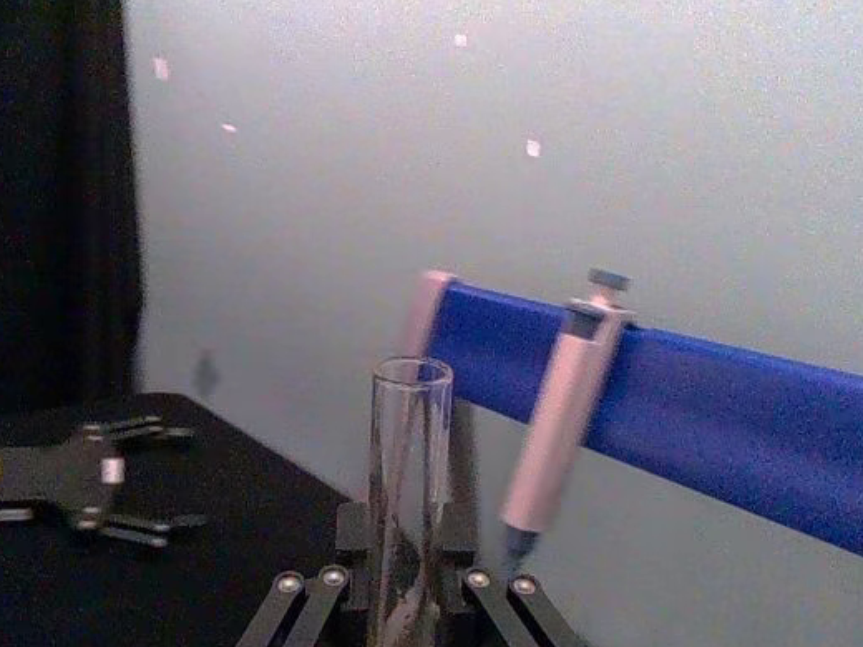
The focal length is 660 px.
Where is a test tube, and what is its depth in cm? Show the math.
Location: (395, 598)
Opposite edges: (369, 505), (442, 507)
Apparent size = √((442 − 369)² + (507 − 505)²) = 73 px
Real size ≈ 1.6 cm
Distance = focal length × real size / apparent size = 660 × 1.6 / 73 = 14.5 cm
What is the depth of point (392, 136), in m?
0.602
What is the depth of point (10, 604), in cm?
48.1
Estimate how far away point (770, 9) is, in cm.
37.0
